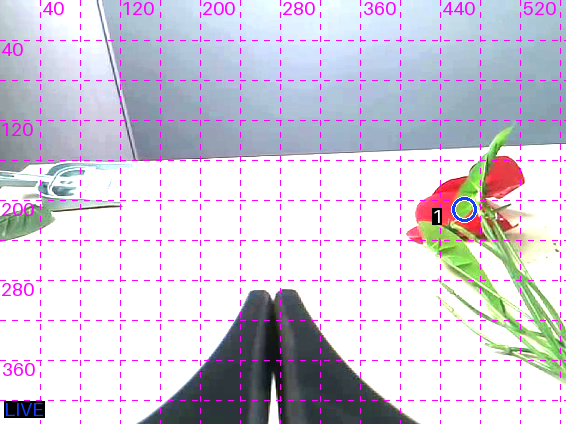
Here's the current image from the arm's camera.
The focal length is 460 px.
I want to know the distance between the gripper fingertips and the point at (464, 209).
37.5cm
